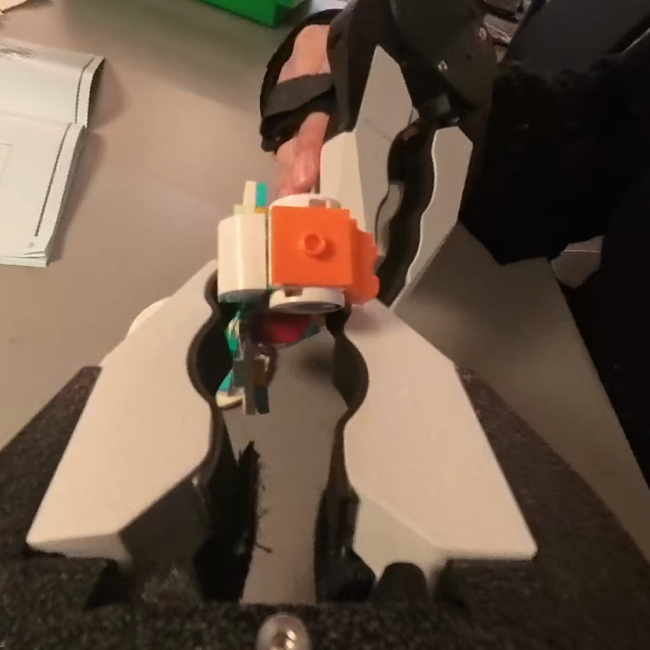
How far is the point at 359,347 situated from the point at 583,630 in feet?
0.187

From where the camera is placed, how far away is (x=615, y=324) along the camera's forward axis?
0.948 feet

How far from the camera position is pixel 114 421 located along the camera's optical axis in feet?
0.256

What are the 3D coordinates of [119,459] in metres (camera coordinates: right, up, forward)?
(-0.033, -0.021, 0.072)

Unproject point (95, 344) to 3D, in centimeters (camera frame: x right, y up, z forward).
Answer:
(-10.1, -0.8, 19.3)

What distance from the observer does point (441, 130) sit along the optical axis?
0.680 feet

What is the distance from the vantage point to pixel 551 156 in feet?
1.119

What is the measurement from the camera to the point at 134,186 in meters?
0.268

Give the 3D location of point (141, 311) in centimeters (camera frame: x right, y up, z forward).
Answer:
(-8.9, 0.7, 21.2)

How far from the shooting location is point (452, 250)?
33.1cm

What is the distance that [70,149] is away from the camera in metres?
0.255

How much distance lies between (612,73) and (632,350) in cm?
20.9

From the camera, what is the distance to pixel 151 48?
1.281 ft

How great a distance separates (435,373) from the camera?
0.314 ft
